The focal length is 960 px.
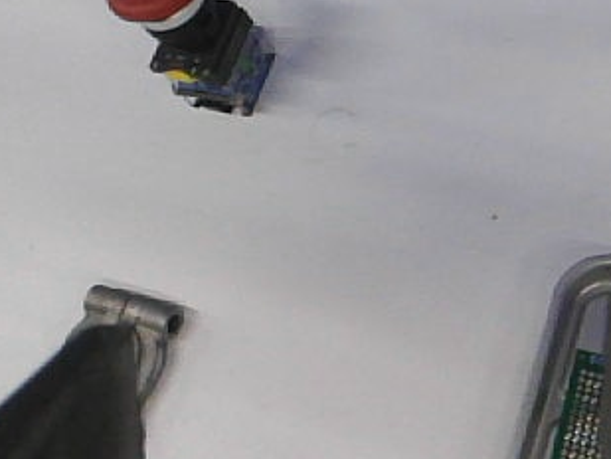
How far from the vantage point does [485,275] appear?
1.069ft

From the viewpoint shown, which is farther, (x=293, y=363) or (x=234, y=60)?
(x=234, y=60)

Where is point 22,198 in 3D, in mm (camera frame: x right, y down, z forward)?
(-117, -13, 411)

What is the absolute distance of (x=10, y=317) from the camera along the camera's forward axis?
38.9cm

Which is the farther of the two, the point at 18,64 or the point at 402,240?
the point at 18,64

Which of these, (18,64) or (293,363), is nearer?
(293,363)

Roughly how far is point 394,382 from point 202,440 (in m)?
0.069

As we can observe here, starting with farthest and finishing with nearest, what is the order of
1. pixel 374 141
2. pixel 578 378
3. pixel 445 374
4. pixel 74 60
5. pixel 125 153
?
pixel 74 60, pixel 125 153, pixel 374 141, pixel 445 374, pixel 578 378

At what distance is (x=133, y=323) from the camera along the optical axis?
0.355m

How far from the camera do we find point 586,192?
32.3cm

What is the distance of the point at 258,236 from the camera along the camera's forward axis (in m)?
0.364

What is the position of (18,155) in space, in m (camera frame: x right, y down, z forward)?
(-0.122, -0.032, 0.422)

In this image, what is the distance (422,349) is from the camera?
12.78 inches

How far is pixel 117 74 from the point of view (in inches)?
16.54

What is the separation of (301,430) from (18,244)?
0.148 m

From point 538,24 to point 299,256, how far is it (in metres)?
0.124

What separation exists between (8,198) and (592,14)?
24.7cm

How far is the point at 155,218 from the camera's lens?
15.09 inches

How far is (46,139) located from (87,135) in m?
0.021

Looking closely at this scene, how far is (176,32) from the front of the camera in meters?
0.345

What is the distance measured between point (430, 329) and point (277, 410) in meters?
0.058

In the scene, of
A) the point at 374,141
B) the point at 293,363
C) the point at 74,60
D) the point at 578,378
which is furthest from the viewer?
the point at 74,60

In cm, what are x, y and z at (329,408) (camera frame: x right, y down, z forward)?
(0.8, 5.8, 32.9)
